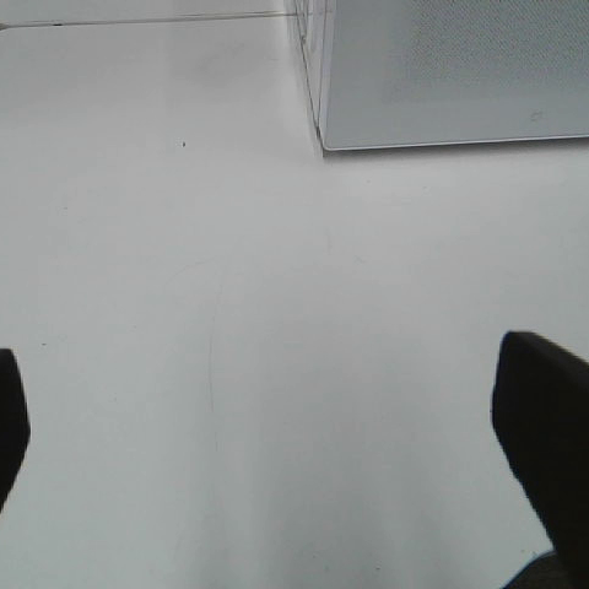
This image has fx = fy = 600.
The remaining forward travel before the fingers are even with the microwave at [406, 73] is 15.2 in.
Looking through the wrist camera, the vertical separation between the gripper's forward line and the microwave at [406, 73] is 1.8 in up.
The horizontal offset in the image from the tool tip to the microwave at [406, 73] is 4.6 in to the right.
